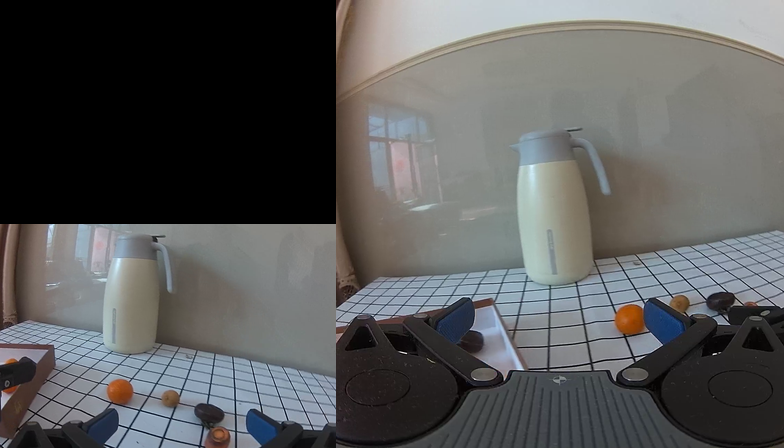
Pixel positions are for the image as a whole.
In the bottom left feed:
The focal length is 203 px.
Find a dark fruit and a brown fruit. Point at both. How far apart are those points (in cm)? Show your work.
Dark fruit: pixel (209, 412), depth ≈ 27.2 cm
Brown fruit: pixel (170, 398), depth ≈ 29.8 cm
Offset in the image plane ≈ 5.7 cm
Depth offset = 29.8 - 27.2 = 2.6 cm
Straight-line distance = √(offset in the image plane² + depth offset²) = √(5.7² + 2.6²) = 6.3 cm
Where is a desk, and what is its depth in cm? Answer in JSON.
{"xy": [282, 384], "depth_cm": 42.1}
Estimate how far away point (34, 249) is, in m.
0.527
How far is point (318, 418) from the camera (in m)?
0.312
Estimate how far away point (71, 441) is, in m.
0.070
